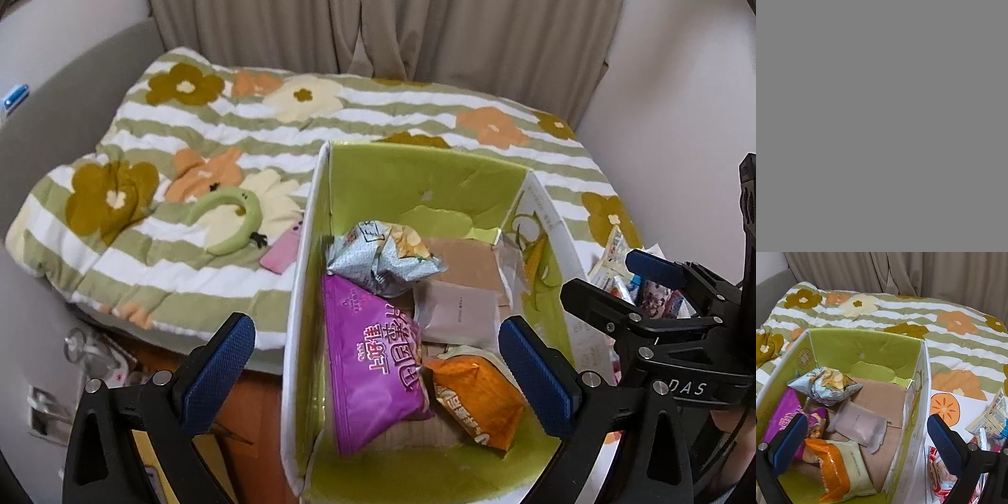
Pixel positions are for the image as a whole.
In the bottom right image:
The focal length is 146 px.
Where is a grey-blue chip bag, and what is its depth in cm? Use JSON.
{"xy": [825, 388], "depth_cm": 25.4}
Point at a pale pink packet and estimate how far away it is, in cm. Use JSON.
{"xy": [859, 426], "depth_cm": 25.0}
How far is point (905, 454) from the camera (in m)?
0.174
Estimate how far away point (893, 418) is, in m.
0.280
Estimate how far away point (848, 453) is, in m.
0.197
